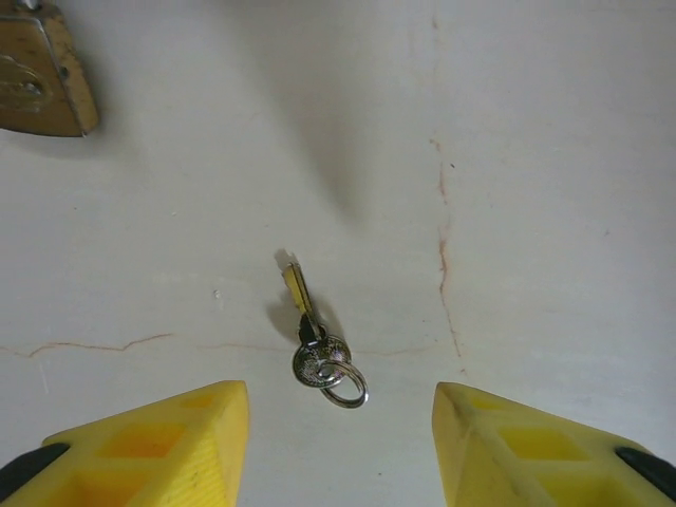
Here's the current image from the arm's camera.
In this photo, of the spot at (x=34, y=436) and the spot at (x=387, y=327), the one closer to the camera is the spot at (x=387, y=327).
The distance from the camera to the spot at (x=92, y=402) is 5.0 in.
Between the spot at (x=529, y=428) and the spot at (x=227, y=213), the object deeper in the scene is the spot at (x=227, y=213).
Relative to the camera, the key at (x=310, y=327) sits at a depth of 4.2 in.
The image puts the spot at (x=452, y=371) at a depth of 4.3 in.
From the viewpoint of this photo, the spot at (x=20, y=354) is 4.9 in away.
